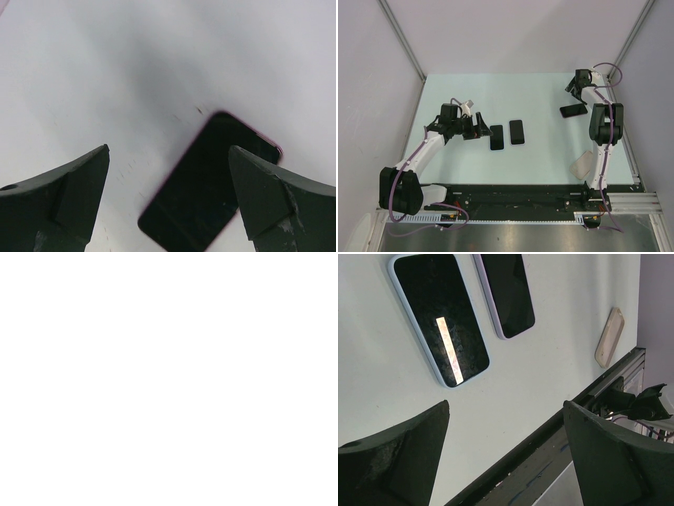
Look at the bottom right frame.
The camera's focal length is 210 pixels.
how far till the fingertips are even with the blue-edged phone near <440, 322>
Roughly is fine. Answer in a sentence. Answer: Measured along the approach axis, the fingertips are short of the blue-edged phone near <440, 322> by 5 in.
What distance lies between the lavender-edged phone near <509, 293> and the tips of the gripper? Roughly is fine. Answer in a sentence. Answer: The lavender-edged phone near <509, 293> is located 8 in from the end effector's fingertips.
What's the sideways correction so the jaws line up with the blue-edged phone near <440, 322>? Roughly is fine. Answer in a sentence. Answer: To be in line with the blue-edged phone near <440, 322>, the fingertips should slide 3 in to the left.
